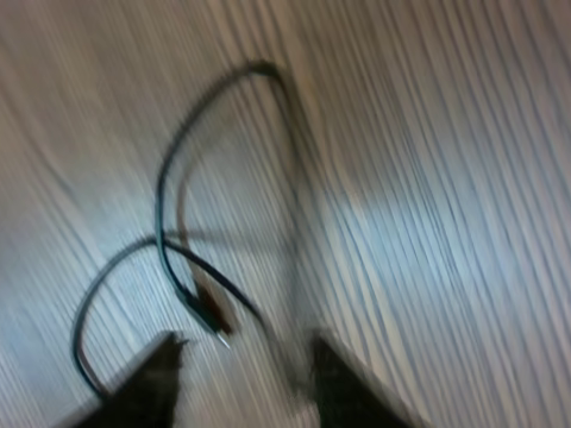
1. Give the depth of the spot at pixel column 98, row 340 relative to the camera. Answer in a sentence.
The spot at pixel column 98, row 340 lies at roughly 26.2 cm from the camera.
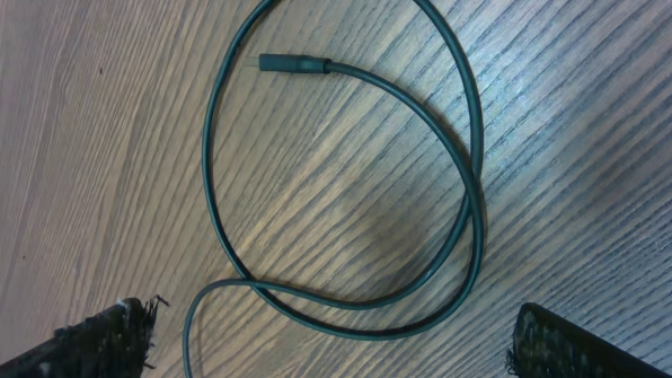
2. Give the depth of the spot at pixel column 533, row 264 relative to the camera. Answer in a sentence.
The spot at pixel column 533, row 264 lies at roughly 14.0 cm from the camera.
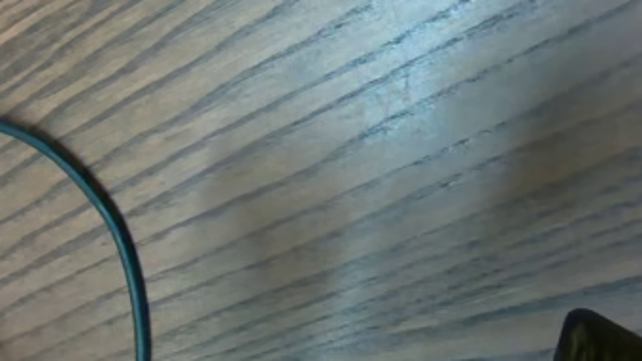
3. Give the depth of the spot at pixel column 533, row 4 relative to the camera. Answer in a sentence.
The spot at pixel column 533, row 4 lies at roughly 14.5 cm from the camera.
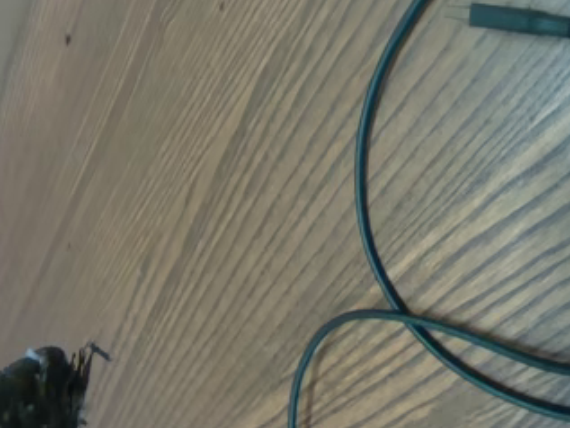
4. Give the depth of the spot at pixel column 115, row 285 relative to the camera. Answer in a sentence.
The spot at pixel column 115, row 285 lies at roughly 42.4 cm from the camera.
